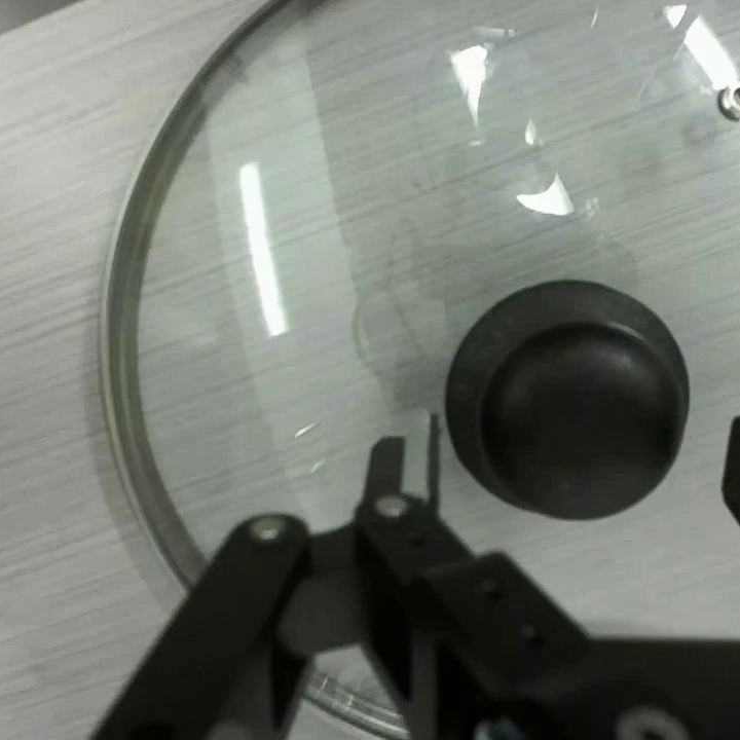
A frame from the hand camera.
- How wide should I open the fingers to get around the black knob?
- 5.8 cm
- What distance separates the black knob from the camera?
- 17.2 cm
